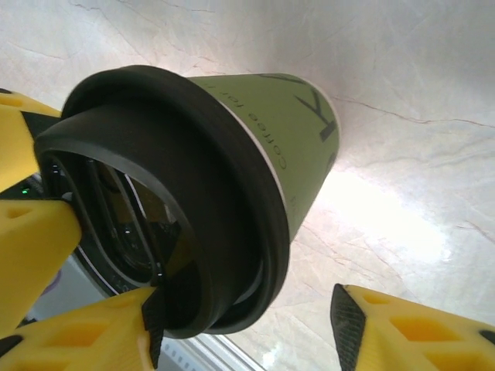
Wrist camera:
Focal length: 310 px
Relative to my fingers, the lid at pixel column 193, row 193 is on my left.
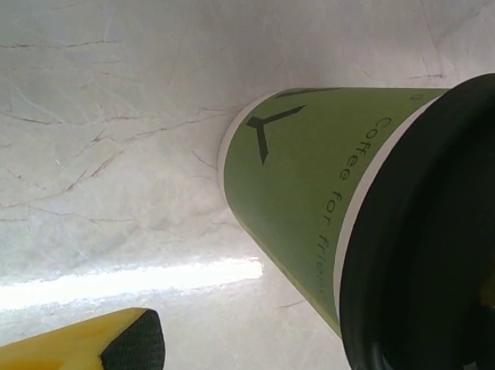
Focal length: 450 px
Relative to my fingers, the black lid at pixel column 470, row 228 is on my right.
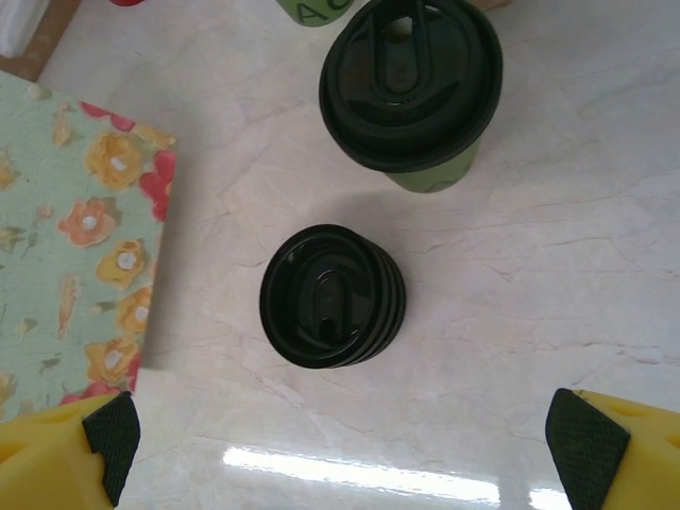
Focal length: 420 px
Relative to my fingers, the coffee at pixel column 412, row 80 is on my right.
